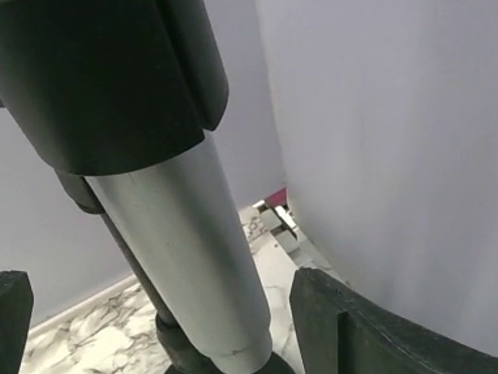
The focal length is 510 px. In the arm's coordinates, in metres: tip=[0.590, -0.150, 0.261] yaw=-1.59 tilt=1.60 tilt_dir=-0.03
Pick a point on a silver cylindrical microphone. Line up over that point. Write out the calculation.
Silver cylindrical microphone: pixel (167, 227)
Going straight down, the gripper lands at: (159, 284)
Offset right in the image ~ 0.009 m
Offset up in the image ~ 0.000 m
Image right, in the arm's axes = (cos(yaw), sin(yaw)) = (cos(-1.59), sin(-1.59)) = (-0.019, -1.000)
Image up, in the arm's axes = (-sin(yaw), cos(yaw)) = (1.000, -0.019)
Move = offset right * image right + offset up * image up = 0.009 * (-0.019, -1.000) + 0.000 * (1.000, -0.019) = (0.000, -0.009) m
Goal = tip + move = (0.590, -0.150) + (0.000, -0.009) = (0.590, -0.159) m
Length of the move = sqrt(0.000**2 + (-0.009)**2) = 0.009 m
Lined up before the move (within 0.02 m)? 0.009 < 0.02, so yes
